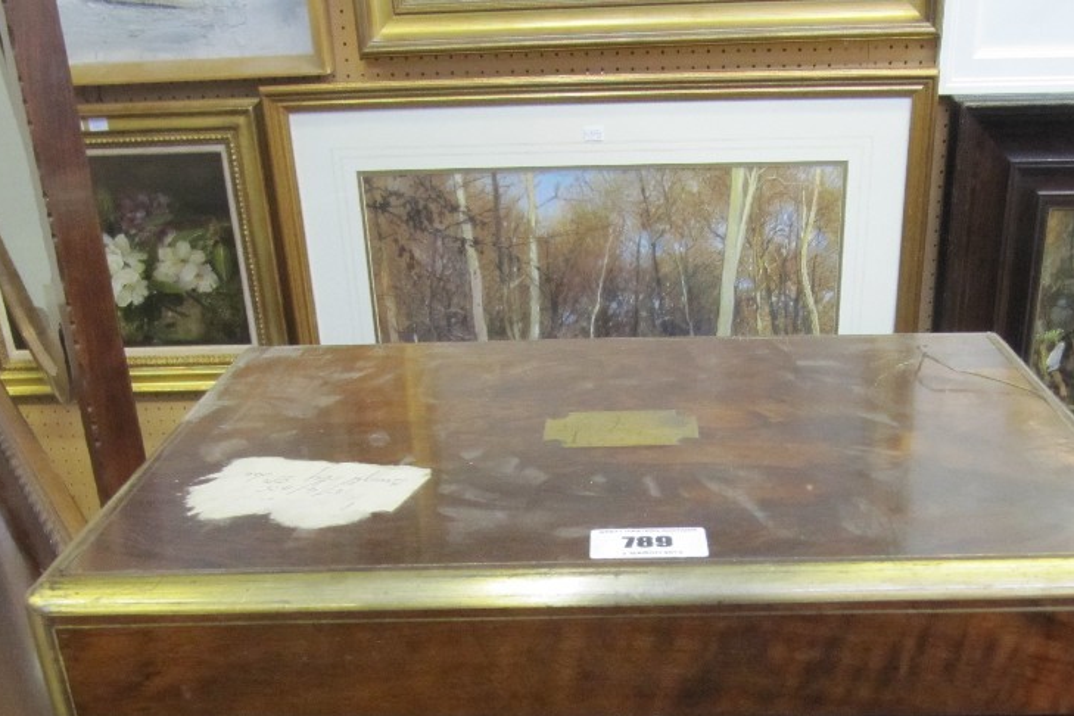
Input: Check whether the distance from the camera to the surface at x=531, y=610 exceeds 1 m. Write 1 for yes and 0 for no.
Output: 0
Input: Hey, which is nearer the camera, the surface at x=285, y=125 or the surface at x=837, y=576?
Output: The surface at x=837, y=576 is closer to the camera.
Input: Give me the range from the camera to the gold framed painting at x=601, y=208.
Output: It's 1.30 m away.
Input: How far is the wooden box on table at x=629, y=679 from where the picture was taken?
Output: 0.61 m from the camera.
